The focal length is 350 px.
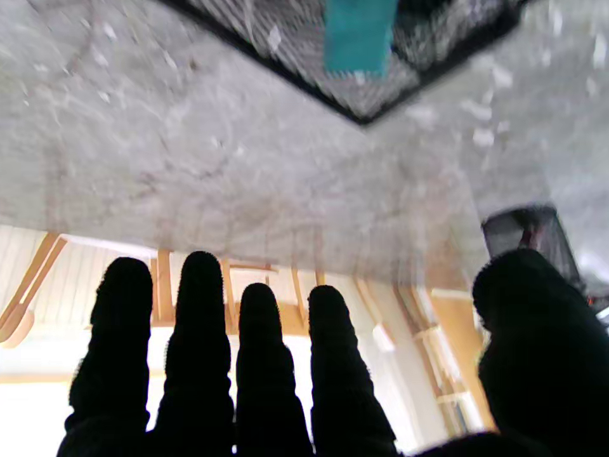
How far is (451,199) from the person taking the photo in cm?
39.5

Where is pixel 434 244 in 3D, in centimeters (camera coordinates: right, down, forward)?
(18.9, 2.4, 52.6)

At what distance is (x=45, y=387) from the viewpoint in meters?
0.340

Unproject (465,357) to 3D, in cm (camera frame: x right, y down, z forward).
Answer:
(33.2, 26.6, 74.1)

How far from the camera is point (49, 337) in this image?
36.4 centimetres

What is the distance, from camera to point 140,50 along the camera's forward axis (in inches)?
7.68

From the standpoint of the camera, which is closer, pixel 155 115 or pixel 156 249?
pixel 155 115

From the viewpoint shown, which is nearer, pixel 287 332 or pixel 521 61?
pixel 521 61

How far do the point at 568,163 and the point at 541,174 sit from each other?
2.3 cm

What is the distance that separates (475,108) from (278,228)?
253 mm

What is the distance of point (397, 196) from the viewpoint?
381mm

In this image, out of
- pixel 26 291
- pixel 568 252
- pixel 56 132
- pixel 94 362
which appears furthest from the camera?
pixel 568 252

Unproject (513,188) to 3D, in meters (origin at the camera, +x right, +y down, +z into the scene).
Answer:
(0.217, -0.042, 0.379)

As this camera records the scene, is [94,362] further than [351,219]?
No

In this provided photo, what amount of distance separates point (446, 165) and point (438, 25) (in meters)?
0.155

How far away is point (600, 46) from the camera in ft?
0.724

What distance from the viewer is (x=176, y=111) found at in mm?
241

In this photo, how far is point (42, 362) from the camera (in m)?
0.349

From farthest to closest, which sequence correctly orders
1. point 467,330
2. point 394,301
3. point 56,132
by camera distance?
point 467,330 → point 394,301 → point 56,132

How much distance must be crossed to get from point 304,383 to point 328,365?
1.347ft

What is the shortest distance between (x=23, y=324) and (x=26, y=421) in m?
0.100

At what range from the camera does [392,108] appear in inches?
10.10

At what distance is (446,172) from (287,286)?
320 mm
